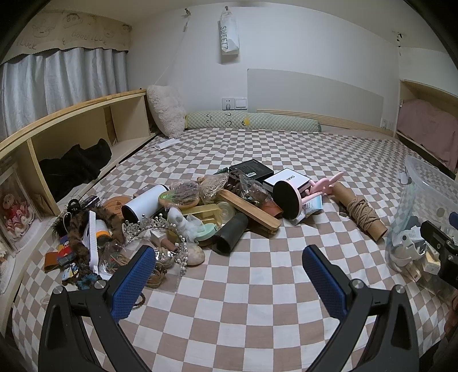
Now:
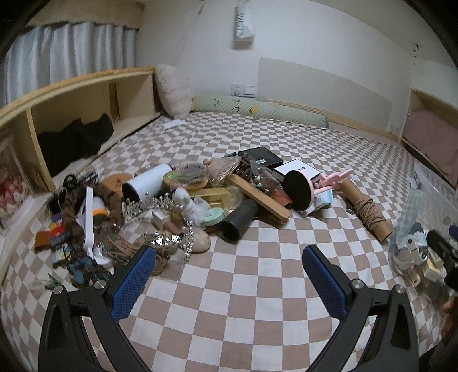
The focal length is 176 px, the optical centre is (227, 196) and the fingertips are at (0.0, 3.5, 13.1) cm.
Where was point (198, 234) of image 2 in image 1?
[192, 249]
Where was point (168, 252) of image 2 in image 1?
[165, 267]
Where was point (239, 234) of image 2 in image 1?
[230, 246]
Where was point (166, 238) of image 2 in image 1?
[162, 254]
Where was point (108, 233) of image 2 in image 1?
[110, 252]
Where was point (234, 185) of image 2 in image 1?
[224, 200]
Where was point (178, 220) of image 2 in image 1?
[174, 237]
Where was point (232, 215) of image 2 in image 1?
[223, 229]
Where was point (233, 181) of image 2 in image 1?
[224, 197]
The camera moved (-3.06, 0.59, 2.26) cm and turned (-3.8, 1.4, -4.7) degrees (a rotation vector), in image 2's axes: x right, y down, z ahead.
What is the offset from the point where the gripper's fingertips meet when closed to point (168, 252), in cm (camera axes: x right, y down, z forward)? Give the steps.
In image 1: (165, 267)
Lens distortion: too large to triangulate
Estimated depth: about 25.4 cm
Right of the camera: about -9.1 cm
Down from the camera: about 8.8 cm
From the fingertips = (right, down, depth) - fingertips = (-9.1, 8.8, 25.4) - (0.0, 3.5, 13.1) = (-9.1, 5.3, 12.3) cm
Would closing now pinch that exact spot? no
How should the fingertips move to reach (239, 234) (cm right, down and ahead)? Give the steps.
In image 1: (230, 246)
Lens distortion: small
Corrected for the turn = (230, 246) rotated by (3.8, -1.4, 4.7) degrees = (222, 234)
Disparity in x = 222 - 239 = -17 px
Pixels from centre = 222 - 227 = -5 px
Depth = (focal length * move right - pixels from centre * move ahead) / disparity = (176 * (-3.06) - (-5) * 2.26) / (-17) = (-538.56 - (-11.3)) / (-17) = -527.26 / (-17) = 31.0 cm
Right of the camera: about 2.3 cm
Down from the camera: about 6.8 cm
From the fingertips = (right, down, depth) - fingertips = (2.3, 6.8, 31.0) - (0.0, 3.5, 13.1) = (2.3, 3.3, 17.9) cm
Would closing now pinch that exact spot? no
